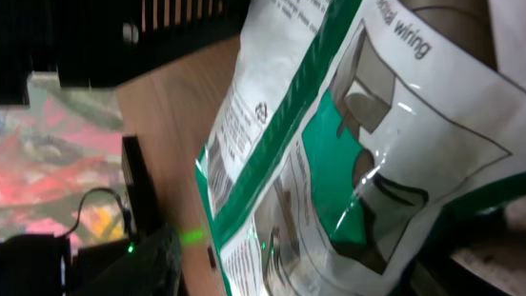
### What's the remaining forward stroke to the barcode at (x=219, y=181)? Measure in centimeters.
7.1

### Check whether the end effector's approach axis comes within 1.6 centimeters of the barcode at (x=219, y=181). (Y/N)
N.

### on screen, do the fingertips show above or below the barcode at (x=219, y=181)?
Below.

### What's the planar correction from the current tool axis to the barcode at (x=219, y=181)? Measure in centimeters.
left by 2.9 and down by 2.3

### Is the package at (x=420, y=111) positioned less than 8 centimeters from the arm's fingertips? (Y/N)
Y.

